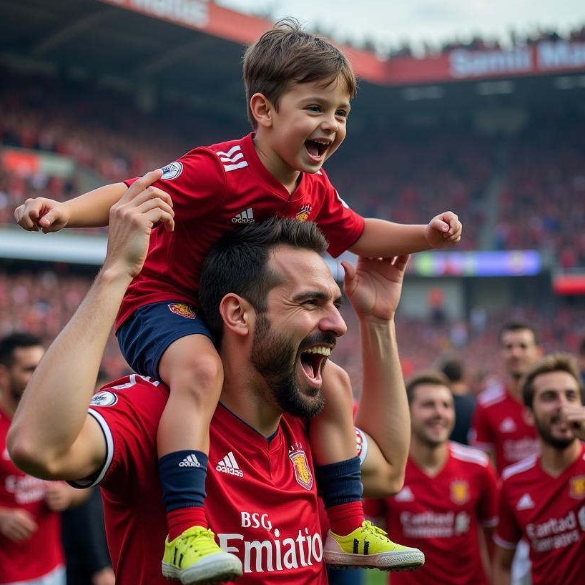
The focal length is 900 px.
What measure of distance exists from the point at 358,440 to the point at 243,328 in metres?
0.63

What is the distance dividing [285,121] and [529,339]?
16.6ft

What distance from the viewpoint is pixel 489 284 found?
30375mm

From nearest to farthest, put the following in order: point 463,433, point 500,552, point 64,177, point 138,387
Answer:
point 138,387, point 500,552, point 463,433, point 64,177

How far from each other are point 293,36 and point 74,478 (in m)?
1.57

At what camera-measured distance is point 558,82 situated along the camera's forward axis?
98.9 ft

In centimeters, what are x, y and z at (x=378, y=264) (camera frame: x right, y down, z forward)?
(29, -10, 305)

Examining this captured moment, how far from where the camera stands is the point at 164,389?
2.49 metres

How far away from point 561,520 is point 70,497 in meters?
3.06

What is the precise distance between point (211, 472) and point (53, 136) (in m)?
23.9

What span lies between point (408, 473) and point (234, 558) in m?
3.47

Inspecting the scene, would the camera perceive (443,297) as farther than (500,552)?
Yes

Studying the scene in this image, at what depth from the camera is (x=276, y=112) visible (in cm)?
287

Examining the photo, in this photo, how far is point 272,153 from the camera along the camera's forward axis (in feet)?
9.49

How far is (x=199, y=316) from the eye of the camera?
267cm

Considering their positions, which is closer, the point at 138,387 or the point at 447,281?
the point at 138,387

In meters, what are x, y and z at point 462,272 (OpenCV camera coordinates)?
(5.52, -0.64, 29.32)

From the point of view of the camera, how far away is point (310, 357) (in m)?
2.45

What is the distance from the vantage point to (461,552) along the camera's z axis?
5226 millimetres

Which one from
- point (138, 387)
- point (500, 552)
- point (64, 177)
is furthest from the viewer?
point (64, 177)

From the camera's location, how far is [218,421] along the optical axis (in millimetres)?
2486

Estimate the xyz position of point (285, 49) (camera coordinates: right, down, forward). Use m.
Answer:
(-0.02, -0.77, 2.86)

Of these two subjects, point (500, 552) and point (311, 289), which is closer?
point (311, 289)
